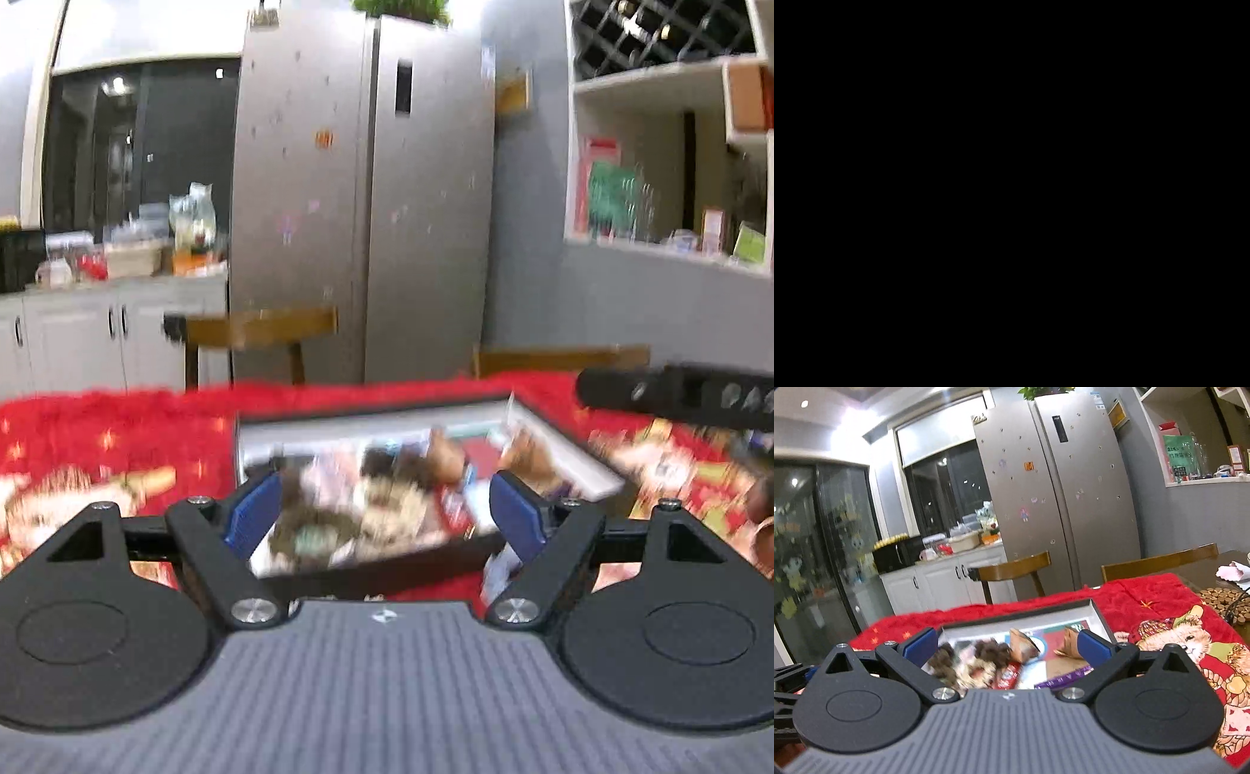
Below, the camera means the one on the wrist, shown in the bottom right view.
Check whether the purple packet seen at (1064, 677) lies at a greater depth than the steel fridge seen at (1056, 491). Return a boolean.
False
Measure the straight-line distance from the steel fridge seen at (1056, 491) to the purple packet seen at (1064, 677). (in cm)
125.6 cm.
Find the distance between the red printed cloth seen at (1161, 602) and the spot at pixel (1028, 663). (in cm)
28.9 cm.
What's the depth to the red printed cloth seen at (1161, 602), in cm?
36.7 cm.
